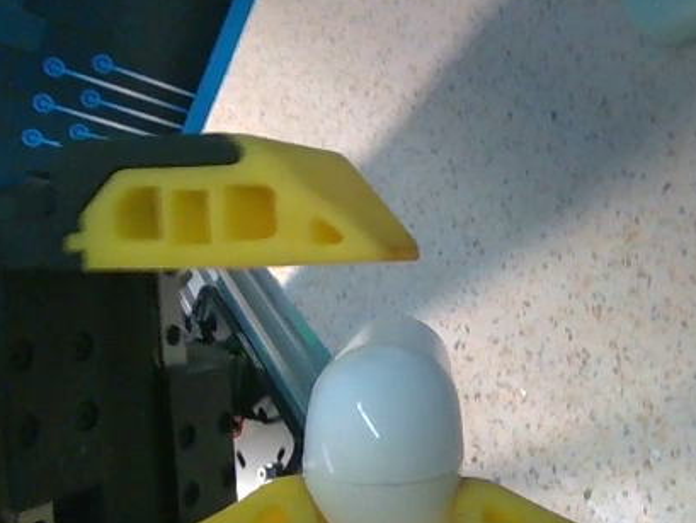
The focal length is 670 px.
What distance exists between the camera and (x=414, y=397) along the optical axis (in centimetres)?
8.3

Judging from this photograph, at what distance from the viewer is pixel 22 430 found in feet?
0.477

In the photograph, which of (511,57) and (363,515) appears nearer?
(363,515)

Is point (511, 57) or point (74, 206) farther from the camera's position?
point (511, 57)

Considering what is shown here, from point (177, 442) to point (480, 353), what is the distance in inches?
7.63

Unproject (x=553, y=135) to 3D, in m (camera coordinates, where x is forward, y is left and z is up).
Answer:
(0.320, -0.100, 0.061)

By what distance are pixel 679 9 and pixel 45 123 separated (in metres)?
0.581

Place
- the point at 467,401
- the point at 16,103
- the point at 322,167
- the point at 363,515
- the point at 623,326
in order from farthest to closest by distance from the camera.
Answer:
the point at 16,103, the point at 467,401, the point at 623,326, the point at 322,167, the point at 363,515

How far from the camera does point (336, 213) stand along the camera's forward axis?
0.402ft

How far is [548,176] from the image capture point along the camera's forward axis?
1.042 ft

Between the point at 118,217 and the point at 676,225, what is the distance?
221 millimetres

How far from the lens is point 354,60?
0.469 m

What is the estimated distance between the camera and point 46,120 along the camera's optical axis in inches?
25.73

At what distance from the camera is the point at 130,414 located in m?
0.164

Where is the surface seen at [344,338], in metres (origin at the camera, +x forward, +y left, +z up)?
(0.420, 0.002, -0.048)

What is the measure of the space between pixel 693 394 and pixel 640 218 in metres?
0.075

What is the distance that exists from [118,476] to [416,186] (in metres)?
0.270

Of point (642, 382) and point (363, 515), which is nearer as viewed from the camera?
point (363, 515)

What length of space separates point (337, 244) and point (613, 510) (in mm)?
204

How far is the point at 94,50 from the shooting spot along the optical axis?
2.111 ft

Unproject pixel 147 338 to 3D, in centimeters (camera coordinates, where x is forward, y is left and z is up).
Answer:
(17.0, 5.1, -1.9)

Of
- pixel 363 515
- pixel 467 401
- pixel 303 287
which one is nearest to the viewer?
pixel 363 515

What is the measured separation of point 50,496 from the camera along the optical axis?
148 mm
